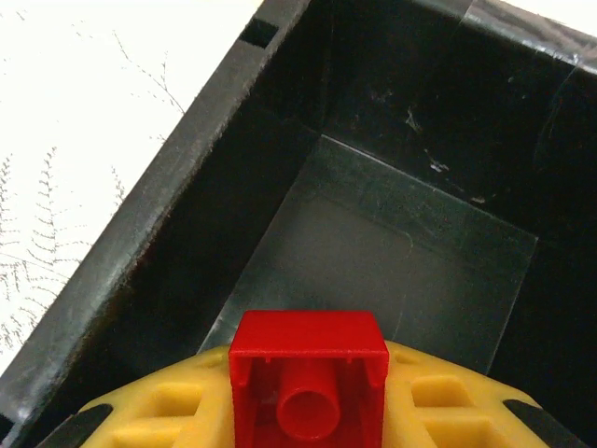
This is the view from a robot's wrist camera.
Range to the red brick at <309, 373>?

2.9 in or so.

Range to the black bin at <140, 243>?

2.9 in or so.

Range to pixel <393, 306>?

5.4 in or so.

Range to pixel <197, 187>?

3.2 in or so.

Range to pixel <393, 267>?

5.6 in or so.

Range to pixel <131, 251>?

2.8 in or so.

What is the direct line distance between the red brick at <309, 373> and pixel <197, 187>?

Just about 1.8 in.

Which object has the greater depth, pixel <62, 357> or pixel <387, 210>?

Probably pixel <387, 210>.

